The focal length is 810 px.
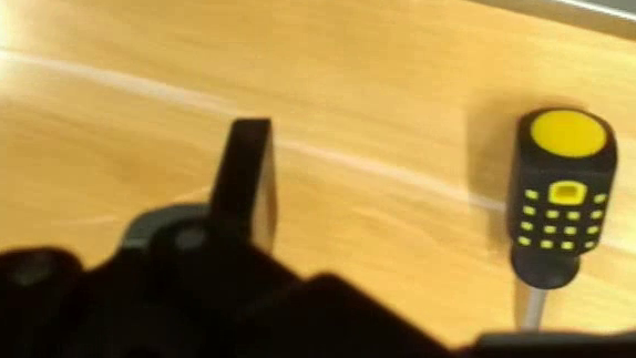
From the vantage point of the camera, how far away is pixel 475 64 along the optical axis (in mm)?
307

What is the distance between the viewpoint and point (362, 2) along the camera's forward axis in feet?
0.999

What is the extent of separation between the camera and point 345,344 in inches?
3.35

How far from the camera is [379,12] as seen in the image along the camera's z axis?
30.5 centimetres

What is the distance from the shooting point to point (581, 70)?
11.78 inches

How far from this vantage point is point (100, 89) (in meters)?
0.343

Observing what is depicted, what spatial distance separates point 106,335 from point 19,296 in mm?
11

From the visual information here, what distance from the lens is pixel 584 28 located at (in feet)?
0.954

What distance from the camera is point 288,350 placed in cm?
8.5

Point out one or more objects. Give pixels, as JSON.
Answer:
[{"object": "screwdriver", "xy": [563, 194]}]

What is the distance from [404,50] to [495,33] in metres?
0.035

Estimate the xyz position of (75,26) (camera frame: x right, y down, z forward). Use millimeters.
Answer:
(-96, -62, 331)

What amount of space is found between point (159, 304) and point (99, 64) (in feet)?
0.822

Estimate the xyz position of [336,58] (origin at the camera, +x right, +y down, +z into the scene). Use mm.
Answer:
(7, -48, 317)
